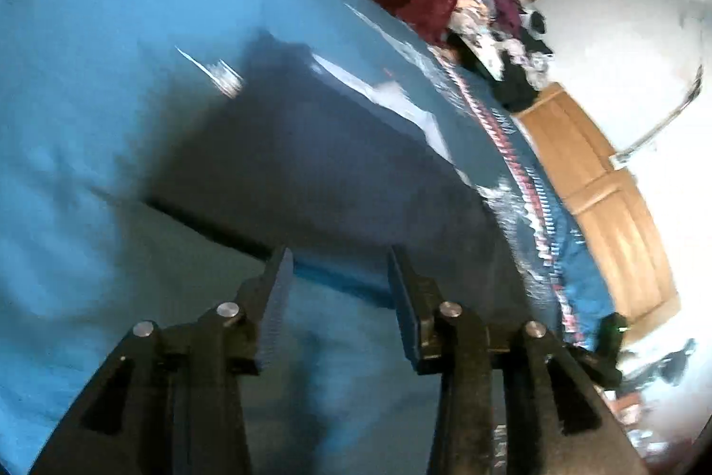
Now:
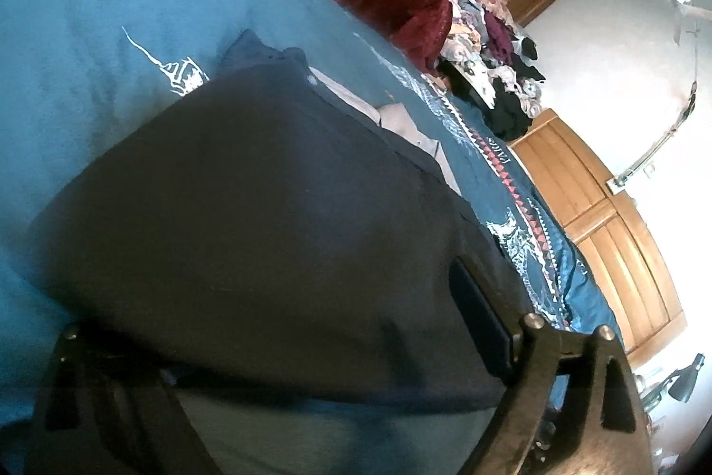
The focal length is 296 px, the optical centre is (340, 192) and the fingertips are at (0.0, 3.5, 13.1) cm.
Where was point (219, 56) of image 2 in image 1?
[244, 56]
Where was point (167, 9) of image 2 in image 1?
[192, 16]
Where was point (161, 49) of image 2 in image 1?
[193, 54]
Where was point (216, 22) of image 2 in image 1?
[236, 23]
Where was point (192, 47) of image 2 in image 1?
[219, 49]
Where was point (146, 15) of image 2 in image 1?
[174, 25]
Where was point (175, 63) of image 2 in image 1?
[211, 64]
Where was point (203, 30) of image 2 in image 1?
[225, 32]
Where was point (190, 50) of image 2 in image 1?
[218, 52]
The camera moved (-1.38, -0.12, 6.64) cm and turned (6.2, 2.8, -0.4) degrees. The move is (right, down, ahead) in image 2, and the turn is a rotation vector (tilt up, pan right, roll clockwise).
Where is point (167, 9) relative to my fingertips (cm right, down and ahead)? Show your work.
Same point in image 1: (192, 16)
Lens distortion: too large to triangulate
Depth by eye ≈ 18.3 cm
Right of the camera ≈ -14.7 cm
Down from the camera ≈ -15.5 cm
From the fingertips = (right, down, depth) − fingertips = (-14.7, -15.5, 18.3) − (0.0, 3.5, 13.1) = (-14.7, -19.0, 5.2) cm
If I closed now, would that point be between the fingertips? no
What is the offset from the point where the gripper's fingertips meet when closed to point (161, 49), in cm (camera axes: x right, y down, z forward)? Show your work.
Same point in image 1: (193, 54)
Lens distortion: too large to triangulate
Depth by eye ≈ 15.6 cm
Right of the camera ≈ -12.2 cm
Down from the camera ≈ -9.7 cm
From the fingertips = (right, down, depth) − fingertips = (-12.2, -9.7, 15.6) − (0.0, 3.5, 13.1) = (-12.2, -13.2, 2.5) cm
If I closed now, would that point be between the fingertips? no
